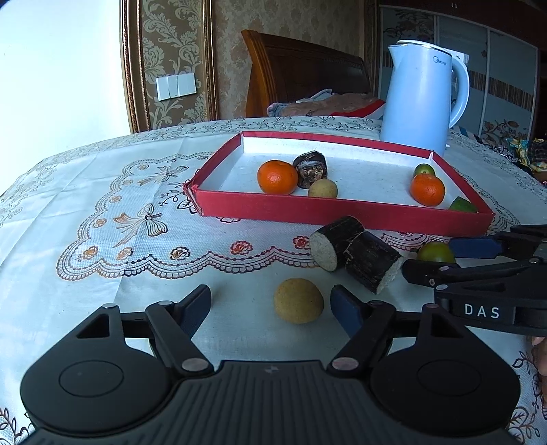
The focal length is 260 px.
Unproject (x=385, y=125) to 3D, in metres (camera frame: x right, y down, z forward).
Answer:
(0.238, -0.212, 0.464)

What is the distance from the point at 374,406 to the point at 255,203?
0.197 metres

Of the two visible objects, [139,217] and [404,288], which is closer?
[404,288]

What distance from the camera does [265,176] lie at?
262 millimetres

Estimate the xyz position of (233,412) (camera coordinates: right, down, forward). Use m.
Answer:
(-0.008, 0.039, 0.044)

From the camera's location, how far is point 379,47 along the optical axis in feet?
8.487

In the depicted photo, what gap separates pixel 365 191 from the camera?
0.292 m

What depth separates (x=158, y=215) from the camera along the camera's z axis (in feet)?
0.836

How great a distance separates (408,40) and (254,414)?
0.556m

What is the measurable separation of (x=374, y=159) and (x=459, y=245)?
0.222 metres

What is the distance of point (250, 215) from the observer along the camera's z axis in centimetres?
23.9

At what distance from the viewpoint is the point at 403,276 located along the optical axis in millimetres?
181

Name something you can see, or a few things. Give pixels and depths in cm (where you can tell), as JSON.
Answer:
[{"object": "lace tablecloth", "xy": [102, 212]}, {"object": "blue kettle", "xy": [422, 92], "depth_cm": 37.1}, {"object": "red tray", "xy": [342, 210]}, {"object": "green fruit", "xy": [436, 252], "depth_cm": 16.6}, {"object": "tan round fruit", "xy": [298, 301], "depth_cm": 14.6}]

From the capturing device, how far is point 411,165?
1.181 feet

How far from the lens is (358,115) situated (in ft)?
4.107

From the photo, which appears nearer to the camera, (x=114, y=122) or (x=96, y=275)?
(x=96, y=275)

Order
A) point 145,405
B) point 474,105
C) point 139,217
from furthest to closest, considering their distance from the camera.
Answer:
point 474,105, point 139,217, point 145,405

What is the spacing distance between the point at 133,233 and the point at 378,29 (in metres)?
3.819
